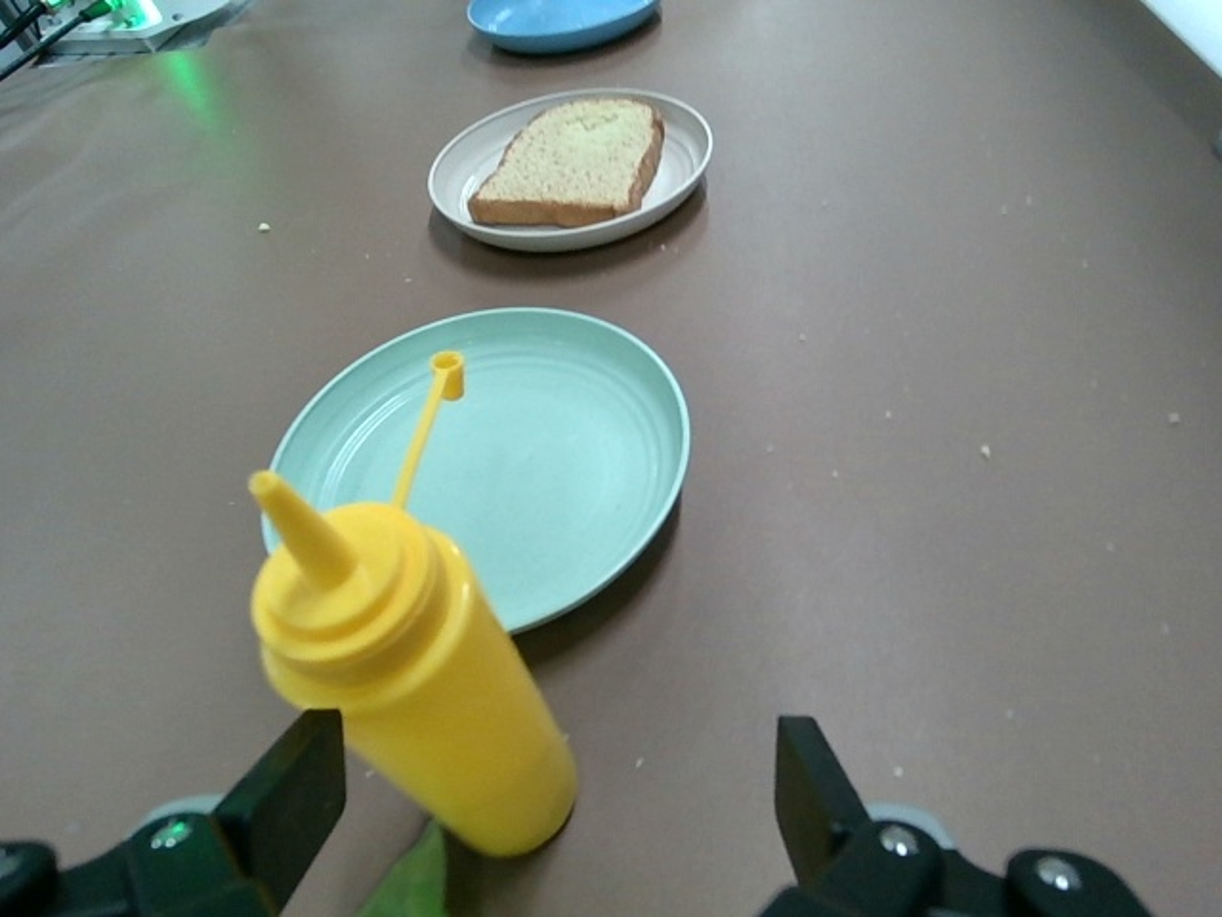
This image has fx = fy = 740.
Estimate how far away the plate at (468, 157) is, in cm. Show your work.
Physical size ≈ 19.5 cm
Opposite edges: (433, 201), (711, 139)
Size in pixels = √((711 − 433)² + (201 − 139)²) = 285 px
Distance from the camera = focal length × physical size ÷ size in pixels = 740 × 19.5 ÷ 285 = 50.6 cm
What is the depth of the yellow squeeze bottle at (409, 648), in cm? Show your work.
Physical size ≈ 4.1 cm
Opposite edges: (344, 730), (473, 569)
Size in pixels = √((473 − 344)² + (730 − 569)²) = 206 px
Distance from the camera = focal length × physical size ÷ size in pixels = 740 × 4.1 ÷ 206 = 14.7 cm
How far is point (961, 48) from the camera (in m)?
0.59
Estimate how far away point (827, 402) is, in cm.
36.4
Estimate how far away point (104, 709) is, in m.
0.30
